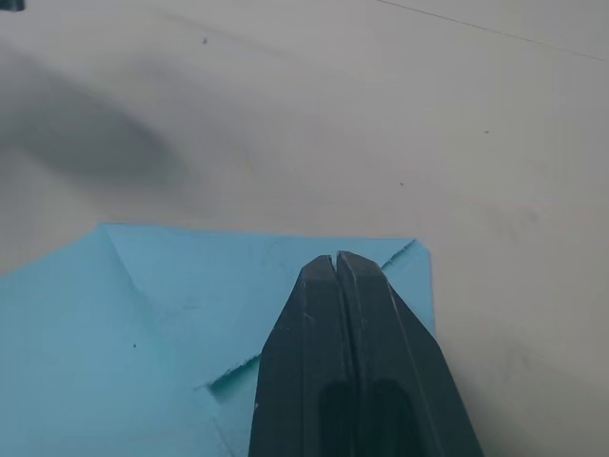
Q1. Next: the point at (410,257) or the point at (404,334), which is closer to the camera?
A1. The point at (404,334).

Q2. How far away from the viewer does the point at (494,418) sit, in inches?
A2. About 3.4 inches.

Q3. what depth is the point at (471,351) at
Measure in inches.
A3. About 3.8 inches.

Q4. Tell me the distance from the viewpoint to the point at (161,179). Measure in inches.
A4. About 5.9 inches.

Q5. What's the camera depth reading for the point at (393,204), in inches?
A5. About 5.0 inches.

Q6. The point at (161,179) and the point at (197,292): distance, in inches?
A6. About 2.5 inches.

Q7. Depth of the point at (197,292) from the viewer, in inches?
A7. About 4.2 inches.

